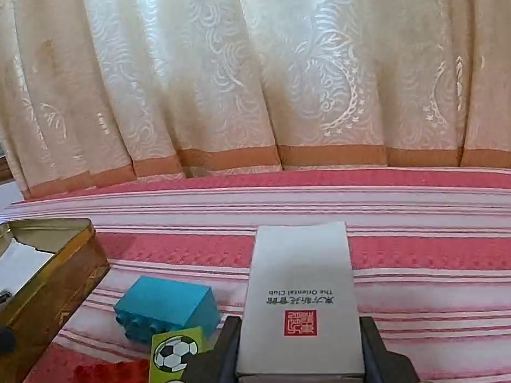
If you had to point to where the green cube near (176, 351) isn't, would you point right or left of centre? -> Right
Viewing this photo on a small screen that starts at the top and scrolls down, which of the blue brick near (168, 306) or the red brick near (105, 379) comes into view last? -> The red brick
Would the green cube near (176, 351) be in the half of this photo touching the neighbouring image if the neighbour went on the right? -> No
